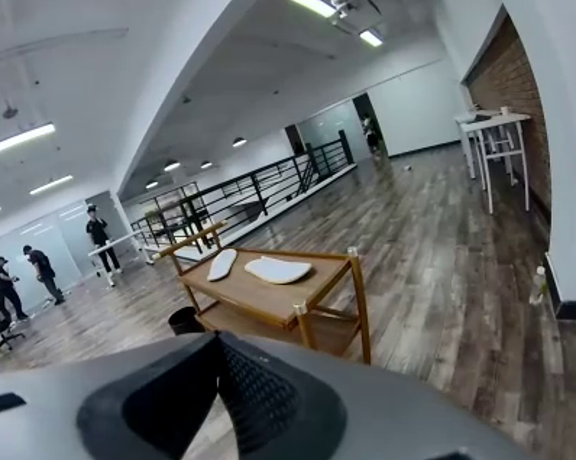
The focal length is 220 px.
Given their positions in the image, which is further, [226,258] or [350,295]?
[350,295]

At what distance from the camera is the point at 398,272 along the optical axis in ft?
5.15

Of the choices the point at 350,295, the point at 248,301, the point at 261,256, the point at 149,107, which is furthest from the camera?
the point at 149,107

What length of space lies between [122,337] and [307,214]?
3.15 meters

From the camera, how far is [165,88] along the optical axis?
6.102ft

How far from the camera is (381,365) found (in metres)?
0.95

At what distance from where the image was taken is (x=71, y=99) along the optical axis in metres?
2.17

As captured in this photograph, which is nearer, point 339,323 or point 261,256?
point 339,323

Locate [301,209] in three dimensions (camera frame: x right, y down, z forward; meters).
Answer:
(0.266, -0.395, 4.253)

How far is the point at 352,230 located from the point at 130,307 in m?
2.82

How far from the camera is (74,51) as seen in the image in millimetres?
1436

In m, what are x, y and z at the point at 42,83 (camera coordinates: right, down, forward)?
(-3.322, -2.233, 1.484)

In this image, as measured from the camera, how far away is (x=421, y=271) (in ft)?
4.88

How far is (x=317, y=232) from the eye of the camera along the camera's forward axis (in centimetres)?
283.7

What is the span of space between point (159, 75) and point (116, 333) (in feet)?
9.45

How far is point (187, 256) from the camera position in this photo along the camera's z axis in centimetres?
333.8

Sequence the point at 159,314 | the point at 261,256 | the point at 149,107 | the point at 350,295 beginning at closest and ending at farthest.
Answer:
the point at 261,256, the point at 350,295, the point at 159,314, the point at 149,107

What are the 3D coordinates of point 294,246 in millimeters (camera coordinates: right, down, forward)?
(79, 194, 2616)

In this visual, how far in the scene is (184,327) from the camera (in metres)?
1.24

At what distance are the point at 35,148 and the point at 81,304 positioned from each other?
3.78 m

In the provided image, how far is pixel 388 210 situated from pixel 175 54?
289.9 cm

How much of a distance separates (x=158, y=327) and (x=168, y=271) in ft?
5.45
